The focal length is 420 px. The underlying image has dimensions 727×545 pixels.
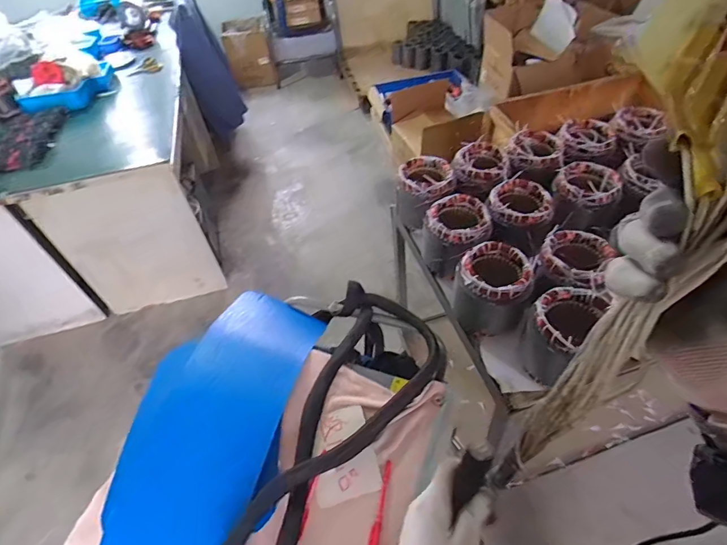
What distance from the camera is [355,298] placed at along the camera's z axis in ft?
3.34

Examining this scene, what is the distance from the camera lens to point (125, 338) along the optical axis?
2261 millimetres

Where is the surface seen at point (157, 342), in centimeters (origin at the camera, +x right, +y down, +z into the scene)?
(-111.9, 37.9, 230.3)

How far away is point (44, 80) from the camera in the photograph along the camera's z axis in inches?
86.20

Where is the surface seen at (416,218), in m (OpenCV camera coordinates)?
(0.148, -0.150, 1.174)

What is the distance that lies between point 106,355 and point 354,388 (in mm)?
1676

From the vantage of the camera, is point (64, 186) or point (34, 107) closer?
point (64, 186)

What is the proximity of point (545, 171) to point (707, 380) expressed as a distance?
1.03m

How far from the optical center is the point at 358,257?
2535mm

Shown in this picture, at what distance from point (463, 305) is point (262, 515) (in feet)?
1.81

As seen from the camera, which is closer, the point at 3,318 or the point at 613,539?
the point at 613,539

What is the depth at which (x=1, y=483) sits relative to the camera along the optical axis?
1.77m

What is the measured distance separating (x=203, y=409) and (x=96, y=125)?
7.551ft

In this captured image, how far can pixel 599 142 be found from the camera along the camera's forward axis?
1.28 metres

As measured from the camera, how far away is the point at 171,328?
2312 mm

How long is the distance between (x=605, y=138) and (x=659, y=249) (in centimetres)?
132.9

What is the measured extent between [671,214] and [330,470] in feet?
2.11

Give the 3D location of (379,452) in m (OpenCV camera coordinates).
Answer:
(0.026, 0.304, 0.715)

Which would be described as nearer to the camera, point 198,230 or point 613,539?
point 613,539

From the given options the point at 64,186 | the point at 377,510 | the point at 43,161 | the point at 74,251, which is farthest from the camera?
the point at 74,251

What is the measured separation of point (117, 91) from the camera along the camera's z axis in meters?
2.33

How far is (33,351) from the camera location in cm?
194.5

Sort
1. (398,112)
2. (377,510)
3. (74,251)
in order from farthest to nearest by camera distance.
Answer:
(398,112)
(74,251)
(377,510)
